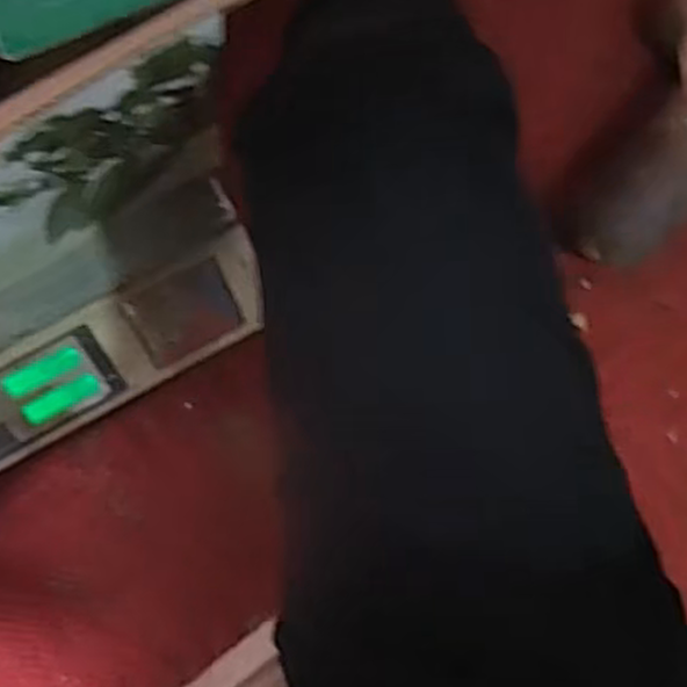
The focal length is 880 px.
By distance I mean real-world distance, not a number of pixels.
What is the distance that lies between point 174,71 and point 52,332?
26.7cm

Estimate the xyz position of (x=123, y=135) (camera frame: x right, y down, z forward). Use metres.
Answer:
(-0.114, -0.108, 0.443)

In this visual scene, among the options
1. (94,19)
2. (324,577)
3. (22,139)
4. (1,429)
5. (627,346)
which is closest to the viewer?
(94,19)

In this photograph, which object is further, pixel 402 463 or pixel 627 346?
pixel 627 346

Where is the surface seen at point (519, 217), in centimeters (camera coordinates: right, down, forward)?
(7.3, -5.3, 37.4)

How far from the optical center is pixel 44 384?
638mm

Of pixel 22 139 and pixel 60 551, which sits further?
pixel 60 551

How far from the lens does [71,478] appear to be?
0.68 metres

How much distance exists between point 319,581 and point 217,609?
0.29 m

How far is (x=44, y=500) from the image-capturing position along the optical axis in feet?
2.21

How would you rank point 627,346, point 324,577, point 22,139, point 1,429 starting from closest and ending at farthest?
point 22,139, point 324,577, point 1,429, point 627,346

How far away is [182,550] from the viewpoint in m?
0.69

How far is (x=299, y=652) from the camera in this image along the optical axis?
441 millimetres

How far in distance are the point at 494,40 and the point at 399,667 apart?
625 millimetres

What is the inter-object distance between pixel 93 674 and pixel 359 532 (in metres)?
0.36

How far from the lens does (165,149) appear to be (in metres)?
0.51

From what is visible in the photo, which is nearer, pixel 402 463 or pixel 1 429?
pixel 402 463

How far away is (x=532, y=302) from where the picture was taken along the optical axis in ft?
1.24

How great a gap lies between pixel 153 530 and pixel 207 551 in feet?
0.15

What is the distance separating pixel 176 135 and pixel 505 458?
269mm

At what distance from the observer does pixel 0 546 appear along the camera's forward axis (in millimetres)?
671

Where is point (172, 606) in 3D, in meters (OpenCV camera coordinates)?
(-0.134, 0.205, 0.686)

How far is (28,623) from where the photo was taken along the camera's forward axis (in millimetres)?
673
